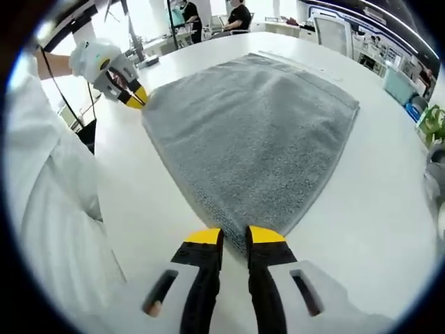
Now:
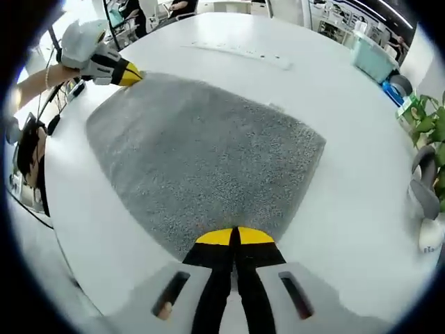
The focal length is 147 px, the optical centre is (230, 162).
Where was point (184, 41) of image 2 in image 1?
[260, 49]
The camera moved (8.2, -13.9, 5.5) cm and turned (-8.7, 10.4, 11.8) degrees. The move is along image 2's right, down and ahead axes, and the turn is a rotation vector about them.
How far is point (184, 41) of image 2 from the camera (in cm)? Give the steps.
In image 1: (260, 49)
Lens distortion: too large to triangulate
Depth by eye ≈ 30.6 cm
